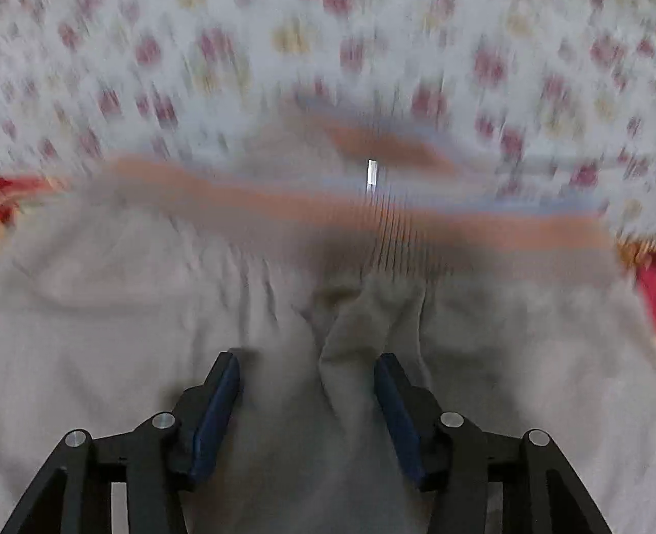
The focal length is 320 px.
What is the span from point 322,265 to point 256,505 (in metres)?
0.10

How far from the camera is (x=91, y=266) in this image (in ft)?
0.45

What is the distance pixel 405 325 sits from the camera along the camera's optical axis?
120 millimetres

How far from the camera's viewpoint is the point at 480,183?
0.506ft

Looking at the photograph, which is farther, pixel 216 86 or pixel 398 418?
pixel 216 86

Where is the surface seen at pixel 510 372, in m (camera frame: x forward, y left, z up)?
(0.102, -0.072, -0.040)

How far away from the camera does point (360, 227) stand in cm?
15.0

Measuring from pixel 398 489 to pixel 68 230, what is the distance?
227mm

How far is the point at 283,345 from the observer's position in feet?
0.38

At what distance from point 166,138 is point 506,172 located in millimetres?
267

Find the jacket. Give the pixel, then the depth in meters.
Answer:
(145, 317), 0.120 meters

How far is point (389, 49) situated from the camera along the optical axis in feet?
0.58

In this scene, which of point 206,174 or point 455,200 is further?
point 206,174

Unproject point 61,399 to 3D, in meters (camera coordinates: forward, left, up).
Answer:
(0.088, 0.111, -0.055)

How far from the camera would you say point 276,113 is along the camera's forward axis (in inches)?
7.90

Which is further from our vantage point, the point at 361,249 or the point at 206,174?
the point at 206,174

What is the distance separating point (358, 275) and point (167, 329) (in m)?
0.09

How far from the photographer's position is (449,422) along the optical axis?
0.243ft
